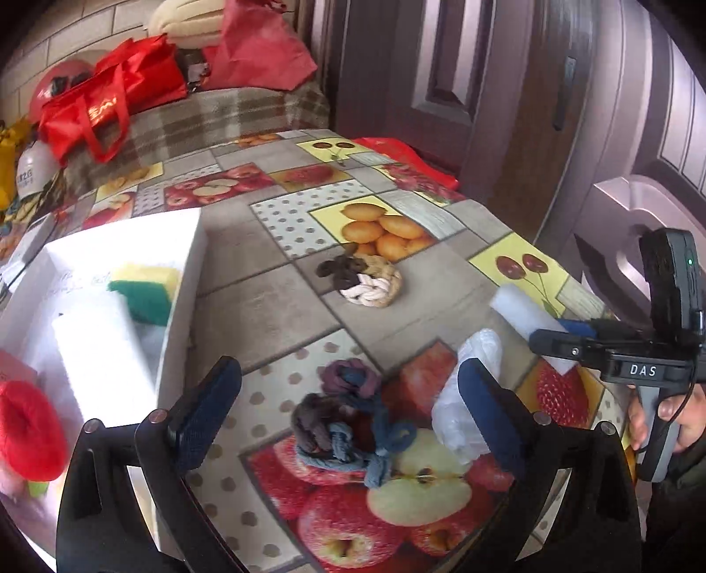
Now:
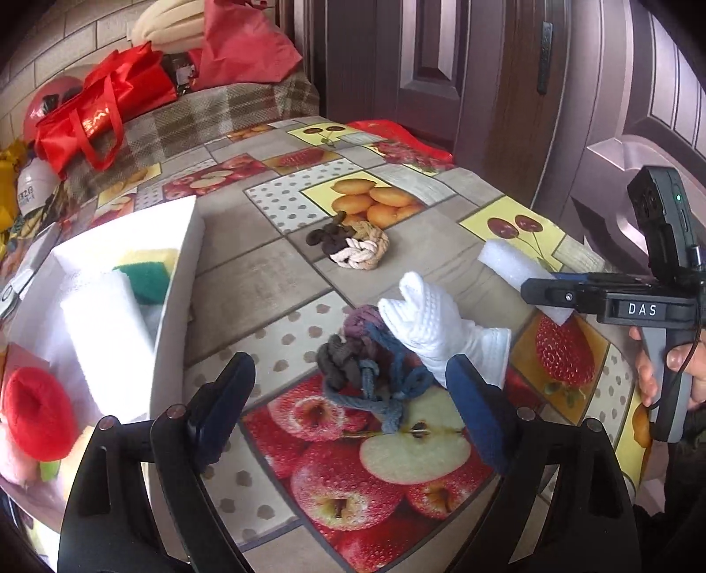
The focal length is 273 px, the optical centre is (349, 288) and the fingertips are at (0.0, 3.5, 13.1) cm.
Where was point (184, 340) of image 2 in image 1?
[184, 367]
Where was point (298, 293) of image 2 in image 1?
[305, 327]
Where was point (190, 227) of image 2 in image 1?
[193, 246]
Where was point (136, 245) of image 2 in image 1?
[135, 257]
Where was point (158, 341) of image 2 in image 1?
[159, 379]
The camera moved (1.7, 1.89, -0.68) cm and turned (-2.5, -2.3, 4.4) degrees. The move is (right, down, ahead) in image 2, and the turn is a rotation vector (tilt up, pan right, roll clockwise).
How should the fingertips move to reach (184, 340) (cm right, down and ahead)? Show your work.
Same point in image 1: (184, 367)
Lens distortion: too large to triangulate
Estimated depth ≈ 16.2 cm
Right of the camera ≈ -11.5 cm
Down from the camera ≈ 3.6 cm
Offset = (right, down, depth) - fingertips = (-11.5, 3.6, 16.2) - (0.0, 3.5, 13.1) = (-11.5, 0.1, 3.1) cm
Is that point where the fingertips would close? no
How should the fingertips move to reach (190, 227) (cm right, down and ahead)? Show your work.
Same point in image 1: (193, 246)
Lens distortion: too large to triangulate
Estimated depth ≈ 20.4 cm
Right of the camera ≈ -13.9 cm
Down from the camera ≈ -5.3 cm
Offset = (right, down, depth) - fingertips = (-13.9, -5.3, 20.4) - (0.0, 3.5, 13.1) = (-13.9, -8.8, 7.3) cm
Is that point where the fingertips would close? no
